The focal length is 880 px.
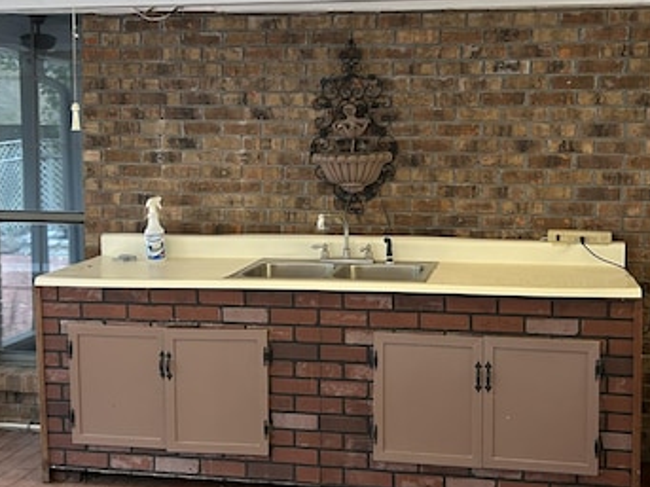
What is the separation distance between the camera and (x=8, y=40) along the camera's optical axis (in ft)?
15.7

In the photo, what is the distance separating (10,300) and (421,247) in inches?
93.4

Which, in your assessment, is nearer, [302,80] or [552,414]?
[552,414]

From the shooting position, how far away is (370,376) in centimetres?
374

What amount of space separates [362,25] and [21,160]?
2013mm

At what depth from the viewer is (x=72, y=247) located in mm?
4876

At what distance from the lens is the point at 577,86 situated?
163 inches

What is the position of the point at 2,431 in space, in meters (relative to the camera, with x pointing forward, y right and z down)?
(4.87, -1.75, 1.02)

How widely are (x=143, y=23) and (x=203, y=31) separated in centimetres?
32

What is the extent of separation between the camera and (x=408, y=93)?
14.1 feet

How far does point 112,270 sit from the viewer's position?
4155 millimetres

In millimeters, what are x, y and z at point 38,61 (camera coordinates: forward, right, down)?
(4770, -1535, -978)

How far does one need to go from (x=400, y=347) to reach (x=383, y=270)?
64 centimetres

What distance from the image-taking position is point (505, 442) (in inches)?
143

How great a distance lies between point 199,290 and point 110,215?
1052 millimetres

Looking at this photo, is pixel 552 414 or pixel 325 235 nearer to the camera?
pixel 552 414

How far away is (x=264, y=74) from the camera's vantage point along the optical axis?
14.6 ft

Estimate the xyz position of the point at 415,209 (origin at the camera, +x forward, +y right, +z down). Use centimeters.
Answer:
(437, 45, -17)

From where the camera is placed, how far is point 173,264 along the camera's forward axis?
4323mm

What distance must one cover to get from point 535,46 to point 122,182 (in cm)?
220

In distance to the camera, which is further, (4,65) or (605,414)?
(4,65)
